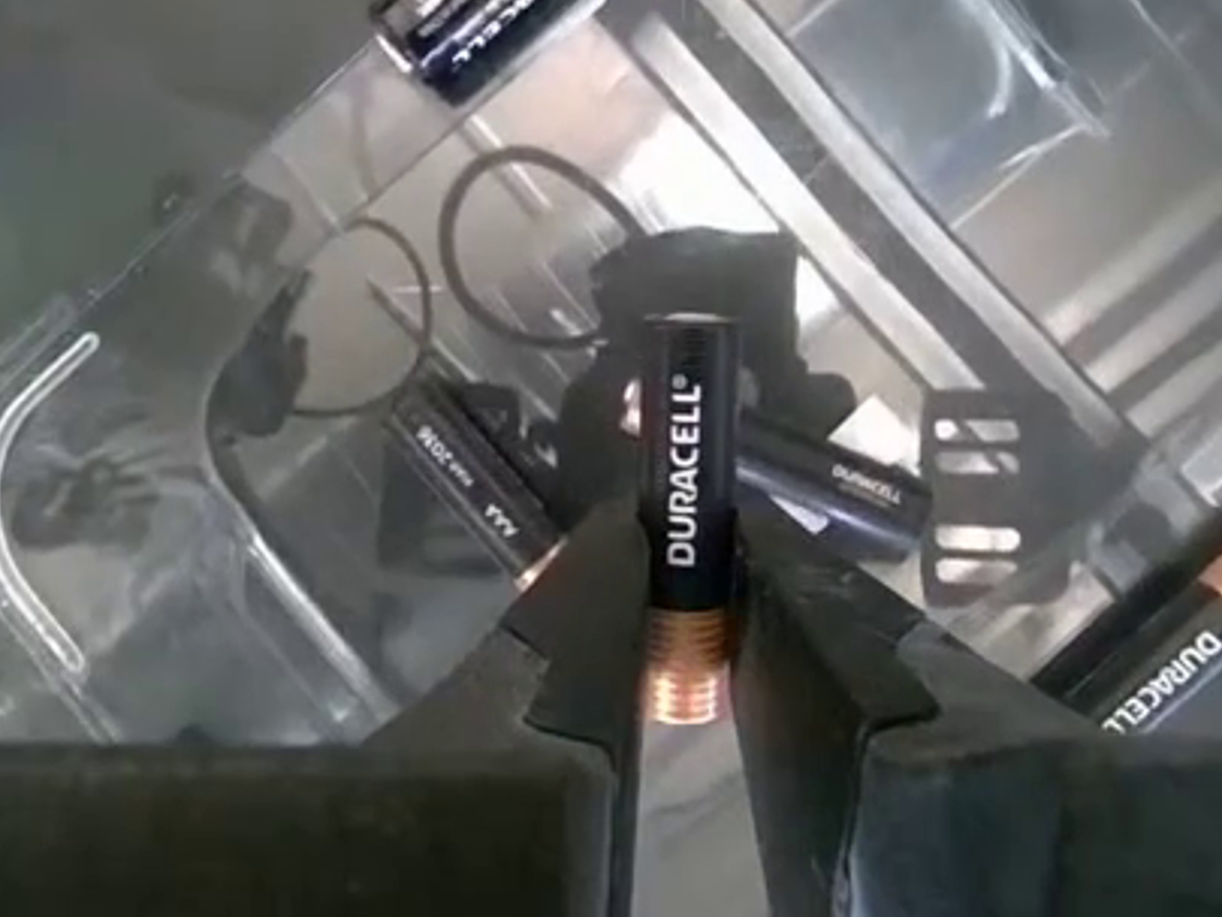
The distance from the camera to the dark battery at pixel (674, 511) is 10.2 centimetres.
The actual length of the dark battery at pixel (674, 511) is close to 4.3 centimetres.
